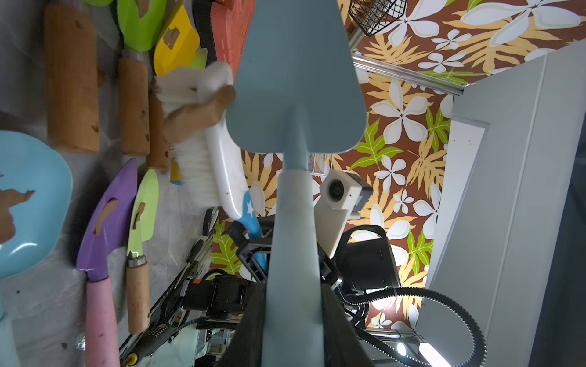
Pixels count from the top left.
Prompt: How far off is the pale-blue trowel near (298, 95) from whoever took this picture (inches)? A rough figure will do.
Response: about 4 in

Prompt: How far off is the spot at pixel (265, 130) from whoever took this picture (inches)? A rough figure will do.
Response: about 4 in

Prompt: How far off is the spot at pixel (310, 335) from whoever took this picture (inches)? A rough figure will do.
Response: about 3 in

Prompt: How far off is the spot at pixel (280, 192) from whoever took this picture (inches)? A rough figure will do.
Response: about 4 in

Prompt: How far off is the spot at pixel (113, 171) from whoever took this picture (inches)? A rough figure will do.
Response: about 8 in

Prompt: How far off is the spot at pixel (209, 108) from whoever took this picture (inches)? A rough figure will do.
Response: about 4 in

